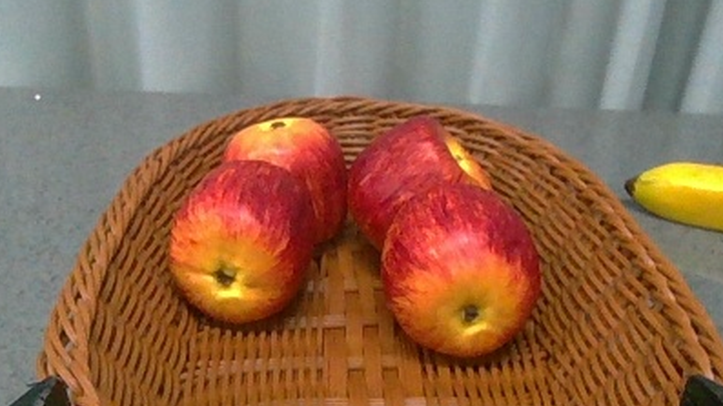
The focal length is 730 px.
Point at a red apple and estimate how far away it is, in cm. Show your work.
Location: (301, 144)
Opposite edges: (253, 124), (344, 204)
Span in the image = √((344 − 253)² + (204 − 124)²) = 121 px
Actual span ≈ 6.2 cm
Distance from the camera = focal length × actual span ÷ span in the image = 730 × 6.2 ÷ 121 = 37.4 cm
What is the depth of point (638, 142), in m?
0.58
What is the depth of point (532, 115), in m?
0.63
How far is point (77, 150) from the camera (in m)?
0.54
